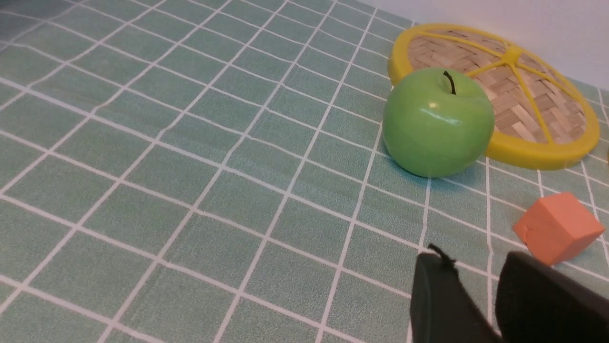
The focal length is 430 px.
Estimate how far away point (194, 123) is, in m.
0.309
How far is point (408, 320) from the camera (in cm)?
24.4
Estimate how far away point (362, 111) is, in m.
0.373
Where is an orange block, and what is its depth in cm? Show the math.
Pixel: (557, 226)
Endpoints: (532, 205), (580, 253)
Apparent size = sqrt((580 - 532)^2 + (253 - 205)^2) = 68 px
Actual size: about 4.6 cm
Depth = focal length * actual size / apparent size = 430 * 4.6 / 68 = 29.1 cm
